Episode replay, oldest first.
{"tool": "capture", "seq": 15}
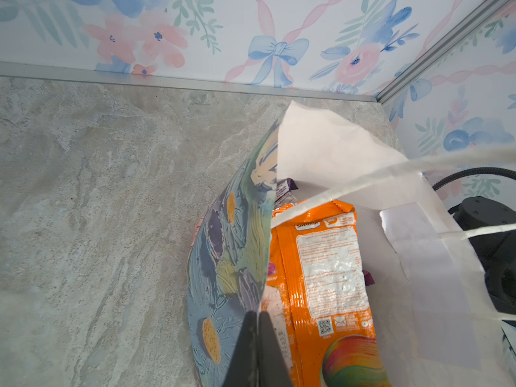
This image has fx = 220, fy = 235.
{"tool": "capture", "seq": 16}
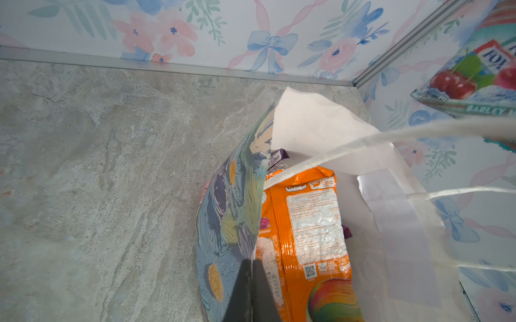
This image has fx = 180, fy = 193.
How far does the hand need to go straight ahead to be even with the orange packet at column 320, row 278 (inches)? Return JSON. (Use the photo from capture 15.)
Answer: {"answer_in": 2.5}
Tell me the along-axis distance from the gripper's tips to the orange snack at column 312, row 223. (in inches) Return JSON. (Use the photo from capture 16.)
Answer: {"answer_in": 2.7}
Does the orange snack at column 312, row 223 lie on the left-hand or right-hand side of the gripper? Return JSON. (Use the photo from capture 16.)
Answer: {"answer": "right"}
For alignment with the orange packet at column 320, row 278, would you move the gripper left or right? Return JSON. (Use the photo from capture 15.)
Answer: {"answer": "right"}
